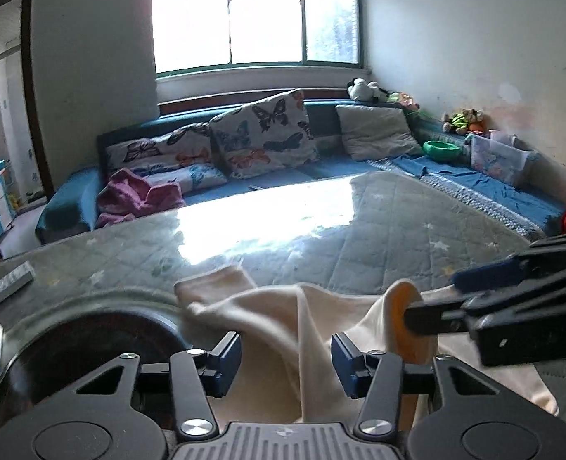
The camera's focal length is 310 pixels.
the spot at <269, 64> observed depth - 8 feet
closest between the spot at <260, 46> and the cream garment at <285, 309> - the cream garment at <285, 309>
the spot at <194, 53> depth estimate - 7 feet
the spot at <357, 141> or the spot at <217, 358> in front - the spot at <217, 358>
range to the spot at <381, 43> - 8 feet
